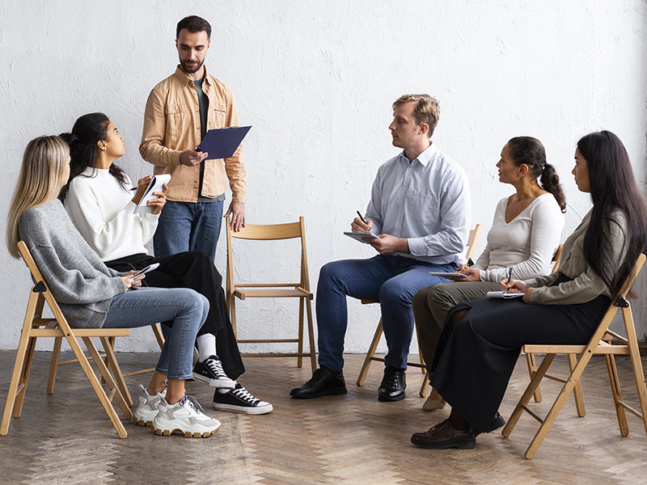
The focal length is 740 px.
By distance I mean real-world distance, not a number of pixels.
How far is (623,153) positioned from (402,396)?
1.66m

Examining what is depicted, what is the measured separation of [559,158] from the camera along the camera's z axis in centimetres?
495

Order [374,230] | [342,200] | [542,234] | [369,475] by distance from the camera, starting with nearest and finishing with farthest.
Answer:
[369,475], [542,234], [374,230], [342,200]

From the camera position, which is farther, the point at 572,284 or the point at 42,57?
the point at 42,57

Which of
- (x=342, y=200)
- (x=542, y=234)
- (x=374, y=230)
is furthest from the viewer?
(x=342, y=200)

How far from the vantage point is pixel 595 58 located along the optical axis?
16.0ft

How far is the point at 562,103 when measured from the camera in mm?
4910

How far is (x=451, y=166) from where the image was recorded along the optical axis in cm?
391

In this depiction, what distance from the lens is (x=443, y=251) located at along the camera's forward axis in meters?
3.84

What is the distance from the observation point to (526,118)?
4920mm

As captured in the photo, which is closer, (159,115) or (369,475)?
(369,475)

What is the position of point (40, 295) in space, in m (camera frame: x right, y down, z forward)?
(-1.38, 0.26, 3.65)

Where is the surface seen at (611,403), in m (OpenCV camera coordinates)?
(1.46, 0.82, 3.77)

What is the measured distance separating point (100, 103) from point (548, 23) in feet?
9.65

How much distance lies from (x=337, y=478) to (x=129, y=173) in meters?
2.74

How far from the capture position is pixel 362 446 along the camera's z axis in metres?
3.13

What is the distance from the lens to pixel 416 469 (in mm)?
2868

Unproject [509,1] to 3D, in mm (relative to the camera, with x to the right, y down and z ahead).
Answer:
(1209, -1566, 4819)

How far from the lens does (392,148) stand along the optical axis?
16.1 ft

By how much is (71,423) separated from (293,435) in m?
1.02

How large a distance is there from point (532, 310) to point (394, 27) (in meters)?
2.51

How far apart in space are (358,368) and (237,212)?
1.21 meters

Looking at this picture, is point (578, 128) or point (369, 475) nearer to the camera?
point (369, 475)
